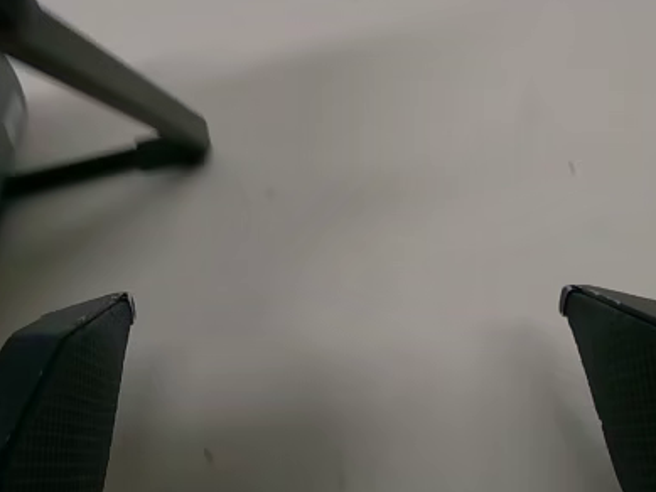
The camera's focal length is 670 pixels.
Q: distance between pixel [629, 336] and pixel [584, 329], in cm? roughly 1.1 centimeters
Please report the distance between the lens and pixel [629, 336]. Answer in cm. It's 8.7 centimeters away.
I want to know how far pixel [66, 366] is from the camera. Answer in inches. Roughly 2.9 inches.
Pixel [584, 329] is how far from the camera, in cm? About 9.8 centimeters from the camera.
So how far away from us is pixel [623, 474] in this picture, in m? The camera is 0.089 meters from pixel [623, 474].
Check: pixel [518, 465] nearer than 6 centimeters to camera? no
